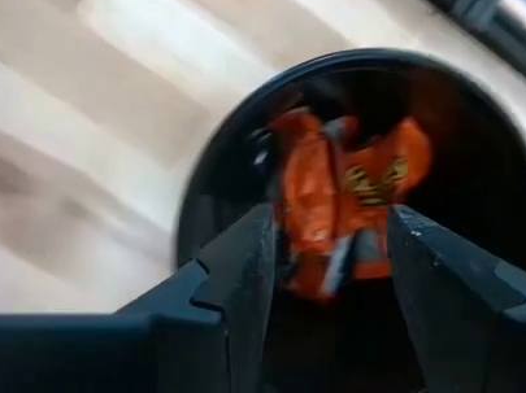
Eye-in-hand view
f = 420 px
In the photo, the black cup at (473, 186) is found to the right of the gripper.
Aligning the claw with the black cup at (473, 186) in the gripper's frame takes 7 centimeters to the right and 3 centimeters down.
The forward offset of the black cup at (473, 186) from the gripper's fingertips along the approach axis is 9 centimeters.
